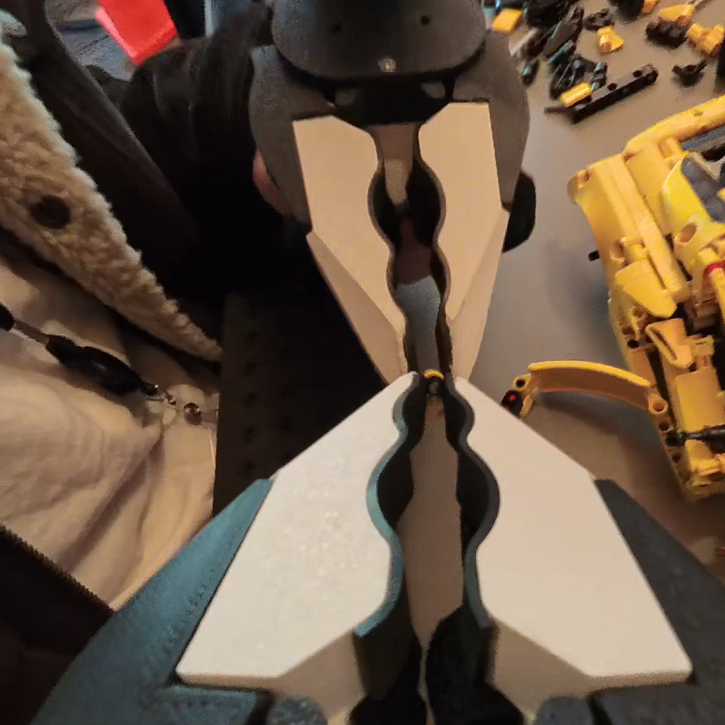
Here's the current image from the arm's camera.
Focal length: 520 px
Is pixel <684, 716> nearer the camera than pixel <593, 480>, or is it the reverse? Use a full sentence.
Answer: When pixel <684, 716> and pixel <593, 480> are compared by distance to the camera, the closer is pixel <684, 716>.
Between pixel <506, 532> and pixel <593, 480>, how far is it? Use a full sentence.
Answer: The actual distance between pixel <593, 480> and pixel <506, 532> is close to 22 mm.
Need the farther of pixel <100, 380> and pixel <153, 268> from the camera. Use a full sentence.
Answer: Of pixel <100, 380> and pixel <153, 268>, the more distant from the viewpoint is pixel <153, 268>.
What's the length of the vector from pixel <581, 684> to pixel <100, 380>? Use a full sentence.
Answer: The straight-line distance between pixel <581, 684> and pixel <100, 380> is 268 mm.
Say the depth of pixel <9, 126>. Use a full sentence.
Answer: As far as I can tell, pixel <9, 126> is 239 mm from the camera.
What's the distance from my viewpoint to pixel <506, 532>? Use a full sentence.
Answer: The camera is separated from pixel <506, 532> by 78 mm.
